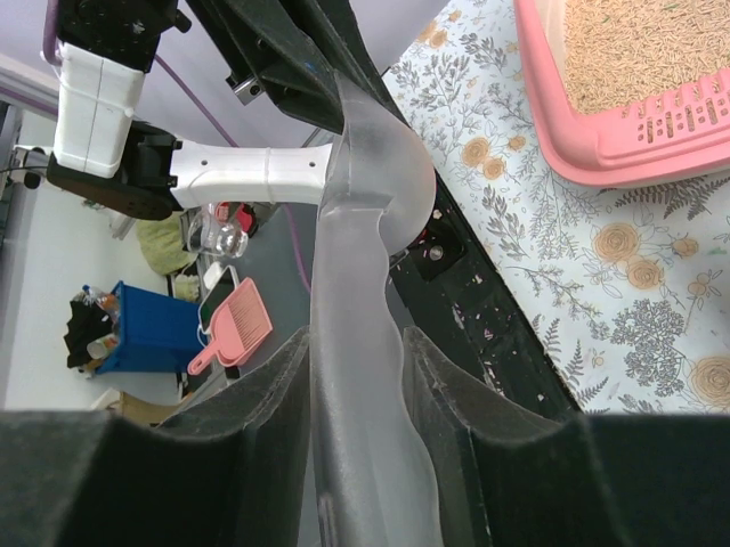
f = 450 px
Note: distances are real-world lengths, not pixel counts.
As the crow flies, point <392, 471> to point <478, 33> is 0.66 m.
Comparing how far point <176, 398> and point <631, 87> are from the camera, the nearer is point <631, 87>.
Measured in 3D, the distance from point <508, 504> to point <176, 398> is 2.60 m.
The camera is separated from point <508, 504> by 0.06 m.
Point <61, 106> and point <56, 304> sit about 2.30 m from each other.
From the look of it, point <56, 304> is 2.24 m from the camera.
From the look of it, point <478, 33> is 0.62 m from the camera.
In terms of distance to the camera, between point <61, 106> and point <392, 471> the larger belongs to point <61, 106>.
